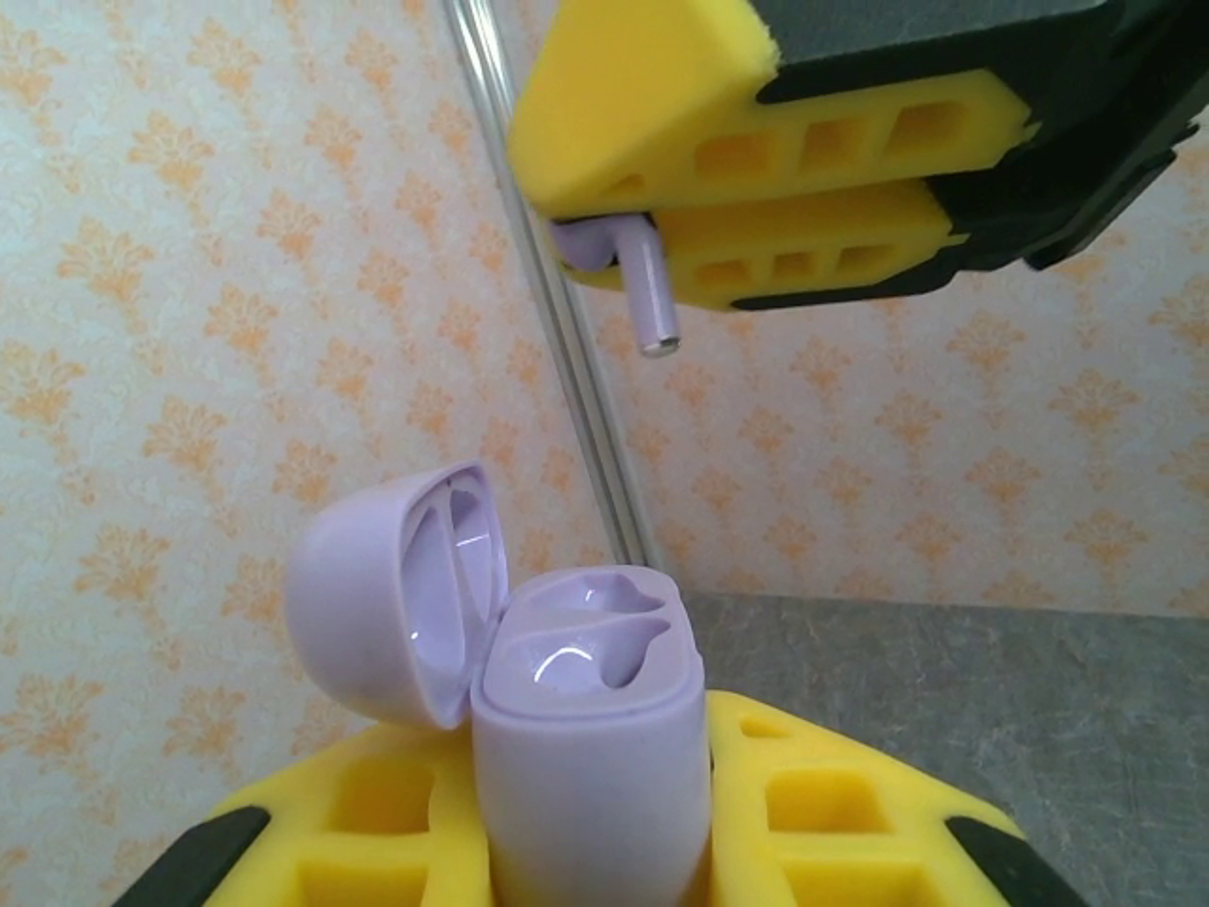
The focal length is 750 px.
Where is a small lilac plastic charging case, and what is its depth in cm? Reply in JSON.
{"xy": [577, 675], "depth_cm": 6.7}
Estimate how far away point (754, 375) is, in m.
0.743
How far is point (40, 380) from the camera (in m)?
0.448
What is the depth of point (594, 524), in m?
0.877
